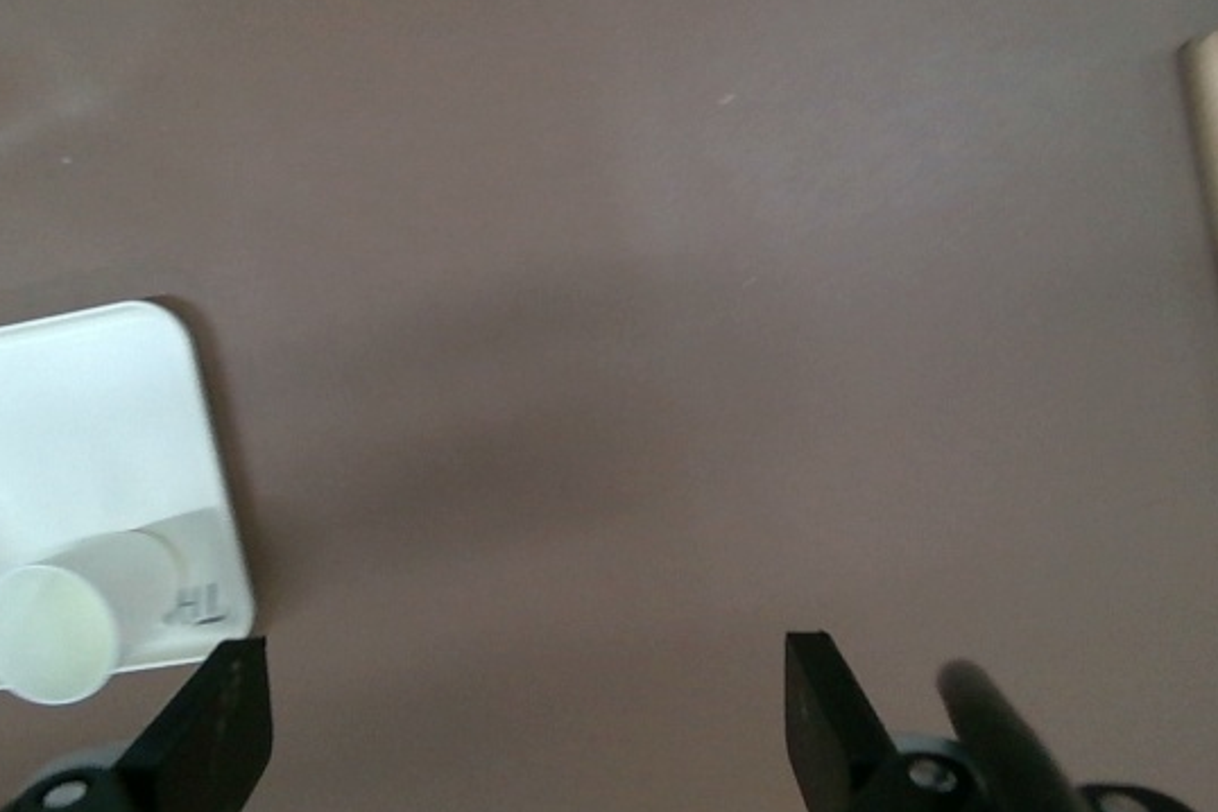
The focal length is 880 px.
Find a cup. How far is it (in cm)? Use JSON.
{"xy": [59, 620], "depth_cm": 44.3}
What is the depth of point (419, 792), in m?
0.528
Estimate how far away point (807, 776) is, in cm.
13.3
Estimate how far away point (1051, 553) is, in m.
0.474
